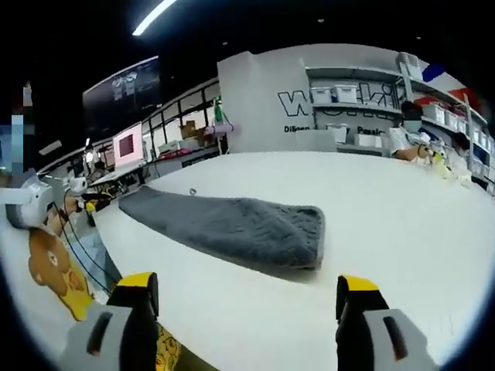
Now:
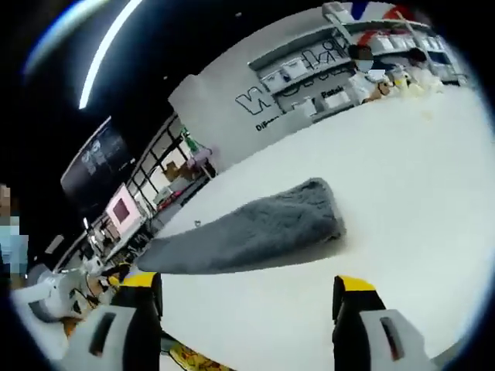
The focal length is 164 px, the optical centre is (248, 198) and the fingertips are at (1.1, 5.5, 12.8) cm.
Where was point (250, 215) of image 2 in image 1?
[244, 210]
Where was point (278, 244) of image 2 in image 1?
[260, 251]
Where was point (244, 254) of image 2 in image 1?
[225, 244]
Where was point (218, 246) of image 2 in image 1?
[204, 224]
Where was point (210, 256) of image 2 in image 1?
[193, 230]
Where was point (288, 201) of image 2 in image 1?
[282, 215]
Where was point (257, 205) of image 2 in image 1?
[255, 204]
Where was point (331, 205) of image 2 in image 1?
[319, 241]
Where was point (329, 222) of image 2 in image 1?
[310, 255]
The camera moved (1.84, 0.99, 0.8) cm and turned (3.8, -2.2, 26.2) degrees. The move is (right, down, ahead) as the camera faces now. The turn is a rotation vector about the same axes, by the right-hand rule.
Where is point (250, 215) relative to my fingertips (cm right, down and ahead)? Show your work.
Match in image 1: (244, 210)
Lens distortion: small
Without the rotation = (244, 210) rotated by (-3.8, 2.2, -26.2) degrees = (258, 220)
Disparity in x = 258 − 250 = 8 px, too small to triangulate
Estimated depth ≈ 31.0 cm
Right of the camera = (x − centre x) × depth / focal length = (250 − 248) × 31.0 / 164 = 0.4 cm
Down from the camera = (y − centre y) × depth / focal length = (215 − 198) × 31.0 / 164 = 3.2 cm
Offset = (right, down, depth) − fingertips = (0.4, 3.2, 31.0) − (1.1, 5.5, 12.8) = (-0.7, -2.3, 18.2) cm
Would the fingertips close on that exact spot? no
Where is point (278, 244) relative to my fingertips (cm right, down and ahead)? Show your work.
Match in image 1: (260, 251)
Lens distortion: small
Without the rotation = (260, 251) rotated by (-3.8, 2.2, -26.2) degrees = (292, 251)
Disparity in x = 292 − 278 = 14 px
Pixels from centre = 292 − 248 = 44 px
Depth = (focal length × move right − pixels from centre × move ahead) / disparity = (164 × 1.84 − 44 × 0.8) / 14 = (301.76 − 35.2) / 14 = 266.56 / 14 = 19.0 cm
Right of the camera ≈ 3.7 cm
Down from the camera ≈ 5.6 cm
Offset = (right, down, depth) − fingertips = (3.7, 5.6, 19.0) − (1.1, 5.5, 12.8) = (2.6, 0.1, 6.2) cm
Would the fingertips close on that exact spot? no
